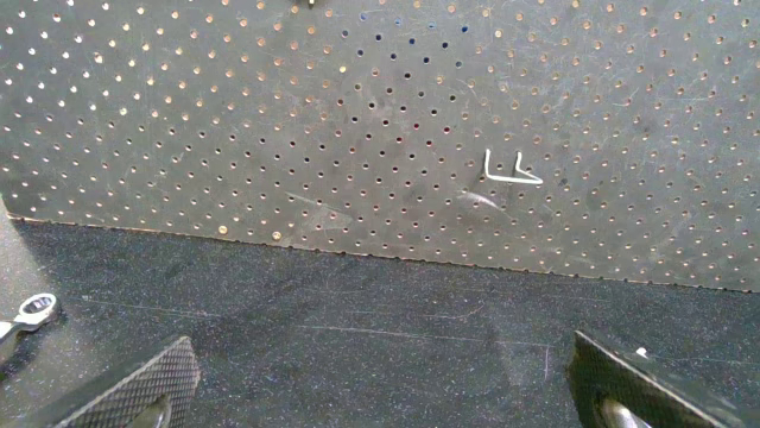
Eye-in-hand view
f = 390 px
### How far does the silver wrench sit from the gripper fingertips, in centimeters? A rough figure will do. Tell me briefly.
Approximately 31 centimeters.

